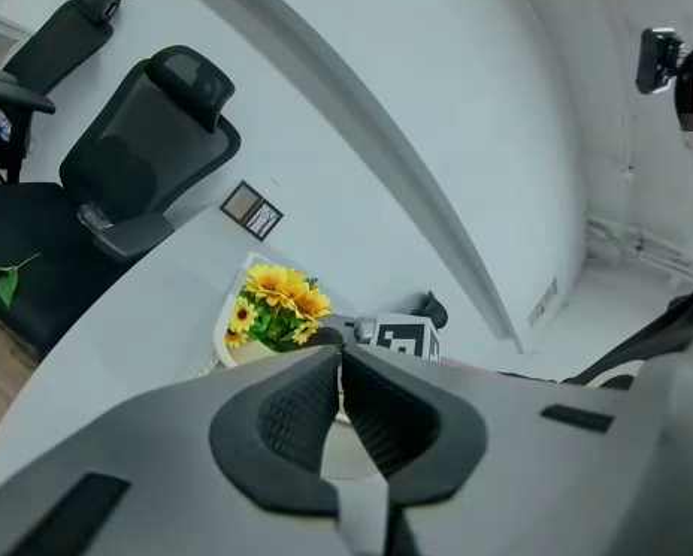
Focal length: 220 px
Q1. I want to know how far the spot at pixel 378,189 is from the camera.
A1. That's 96.8 cm.

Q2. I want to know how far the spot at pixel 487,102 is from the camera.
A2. That's 79.2 cm.

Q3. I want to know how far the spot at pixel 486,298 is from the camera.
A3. That's 167.1 cm.

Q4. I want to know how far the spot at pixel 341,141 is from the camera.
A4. That's 81.5 cm.

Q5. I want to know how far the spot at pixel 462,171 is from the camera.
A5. That's 90.9 cm.

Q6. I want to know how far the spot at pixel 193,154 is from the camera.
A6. That's 54.2 cm.

